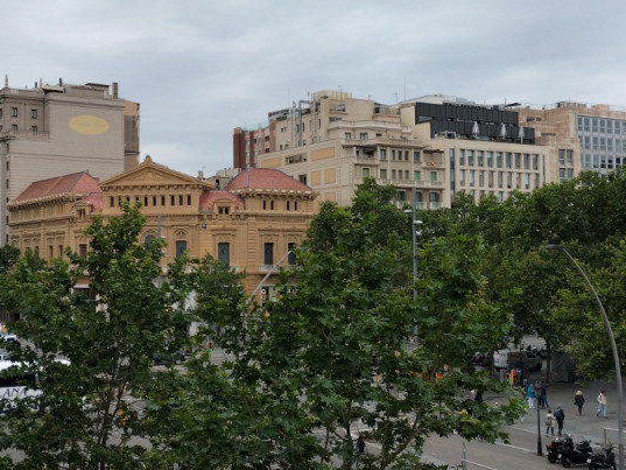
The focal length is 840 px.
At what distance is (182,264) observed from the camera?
1752 cm

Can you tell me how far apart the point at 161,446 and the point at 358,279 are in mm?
6017

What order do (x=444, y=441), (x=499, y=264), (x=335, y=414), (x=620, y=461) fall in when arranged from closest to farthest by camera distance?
(x=335, y=414), (x=620, y=461), (x=444, y=441), (x=499, y=264)

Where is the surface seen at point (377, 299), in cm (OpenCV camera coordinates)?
(98, 100, 1338)

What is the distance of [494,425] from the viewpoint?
1205cm

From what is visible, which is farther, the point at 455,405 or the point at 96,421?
the point at 96,421

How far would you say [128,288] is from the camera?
662 inches

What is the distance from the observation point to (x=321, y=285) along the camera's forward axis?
13.2 meters

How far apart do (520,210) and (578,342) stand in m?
32.3

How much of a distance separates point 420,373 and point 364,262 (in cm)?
197

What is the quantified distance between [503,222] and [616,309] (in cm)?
3818

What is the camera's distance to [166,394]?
1636 centimetres

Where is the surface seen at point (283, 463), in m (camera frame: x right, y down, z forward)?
(-0.45, 3.37, 12.52)

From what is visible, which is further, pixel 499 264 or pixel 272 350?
pixel 499 264

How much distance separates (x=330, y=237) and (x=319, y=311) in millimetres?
60416

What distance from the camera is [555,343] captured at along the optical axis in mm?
55727

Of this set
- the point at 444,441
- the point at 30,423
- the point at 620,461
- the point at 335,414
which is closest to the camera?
the point at 335,414

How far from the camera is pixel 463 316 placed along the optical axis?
41.8ft

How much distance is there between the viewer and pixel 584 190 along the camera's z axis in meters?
63.3

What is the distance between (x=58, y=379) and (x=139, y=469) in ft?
7.81

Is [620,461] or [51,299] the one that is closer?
[51,299]

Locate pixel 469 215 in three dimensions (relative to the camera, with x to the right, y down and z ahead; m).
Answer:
(14.45, -1.90, 80.58)

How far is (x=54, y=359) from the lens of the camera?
1712 cm
